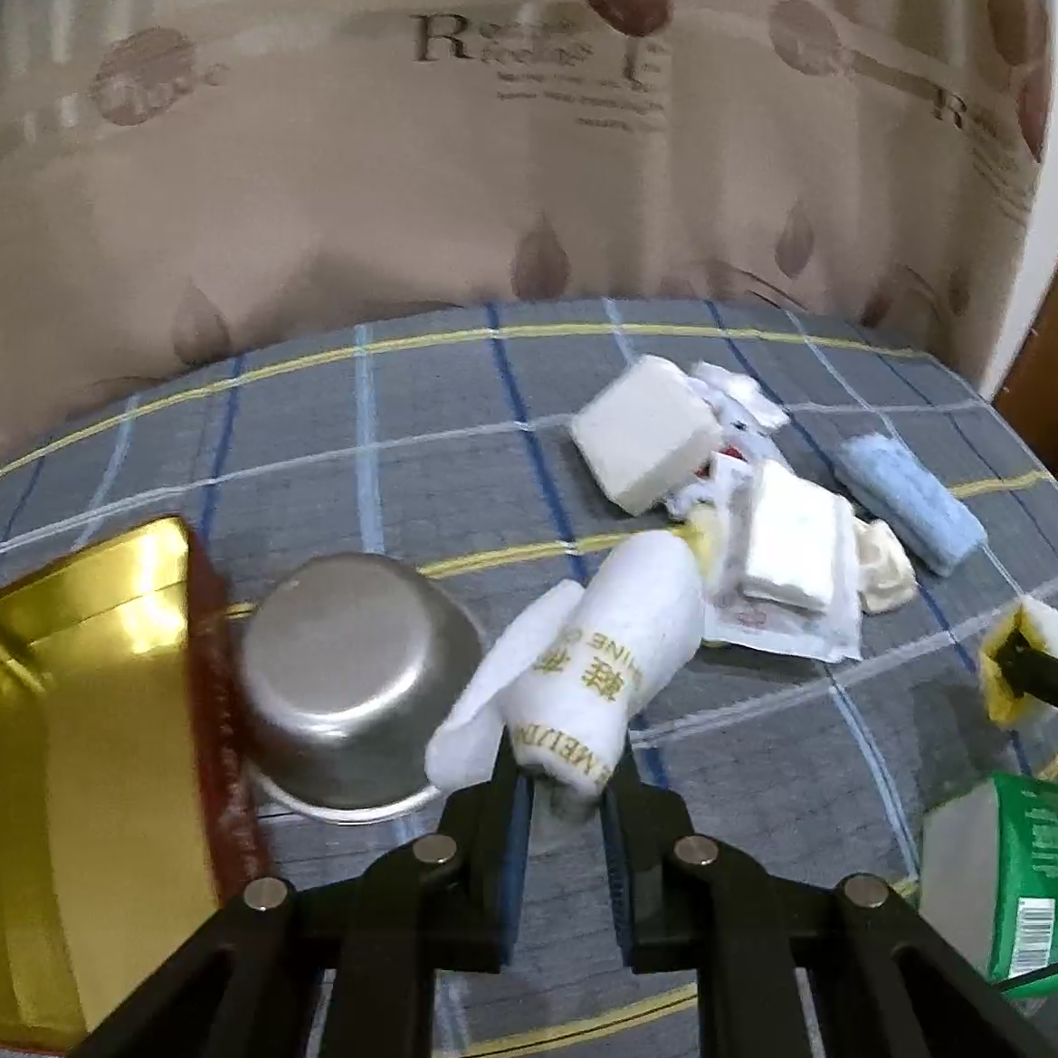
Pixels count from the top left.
Which one is more distant from the lens: the steel bowl seen at (357, 655) or the white block seen at (644, 434)? Format: JSON
=> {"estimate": "white block"}
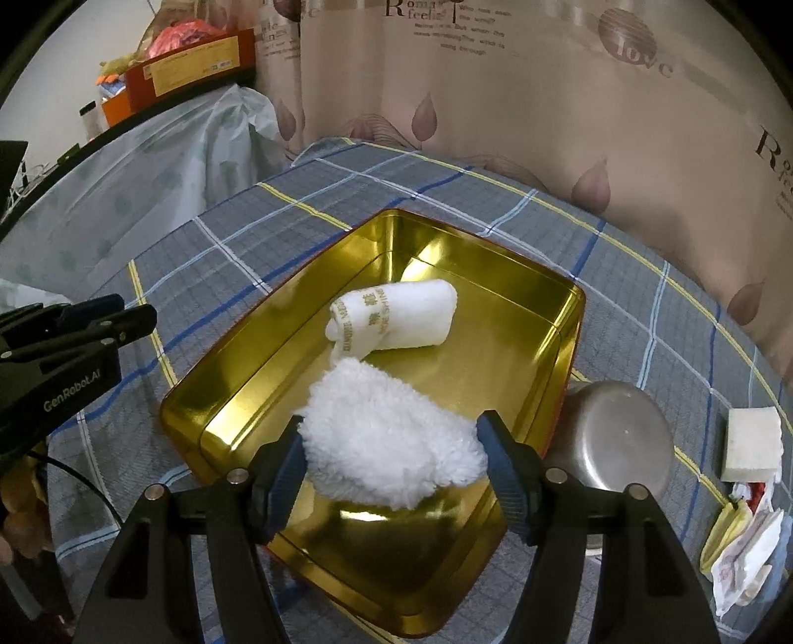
Which one is more distant from the lens: the fluffy white cloth seen at (378, 444) or the towel seen at (400, 314)? Format: JSON
=> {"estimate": "towel"}
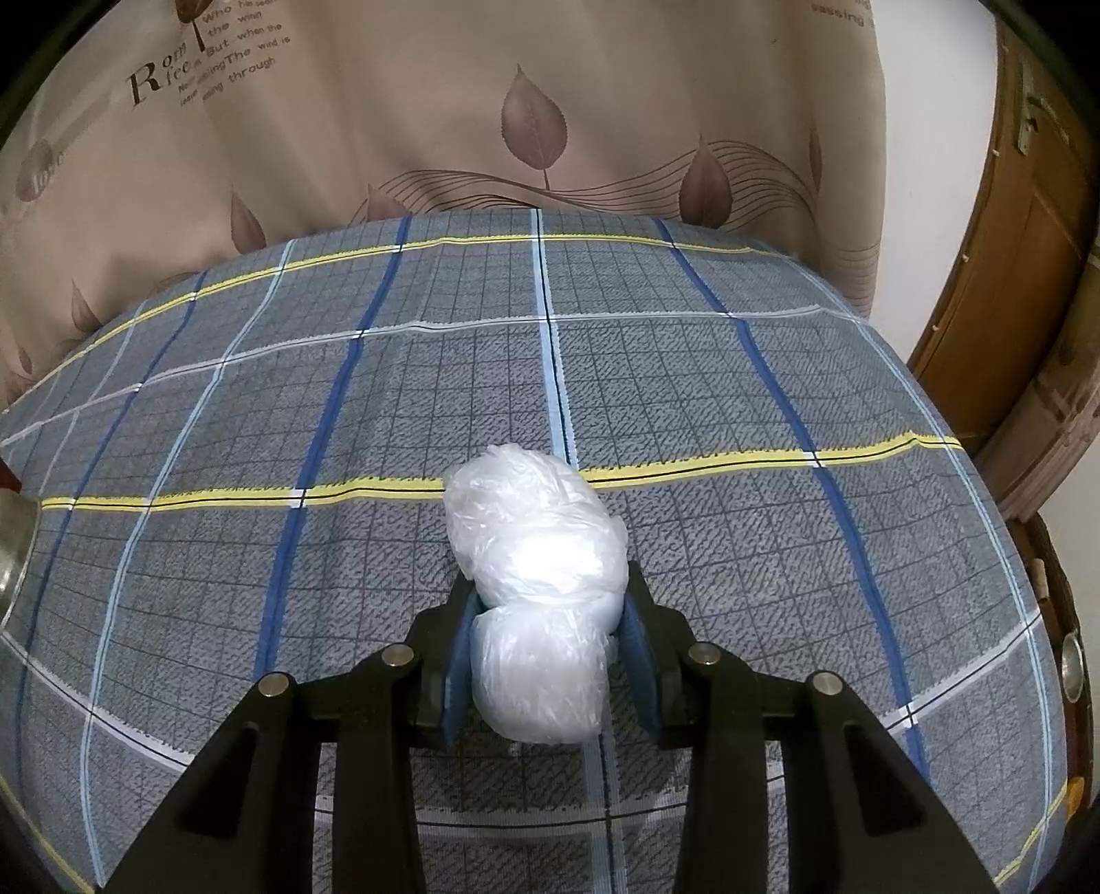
Which one is more distant from the lens: the cloth seen at (242, 514) or the white plastic bag seen at (540, 547)? Format: JSON
=> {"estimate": "cloth"}
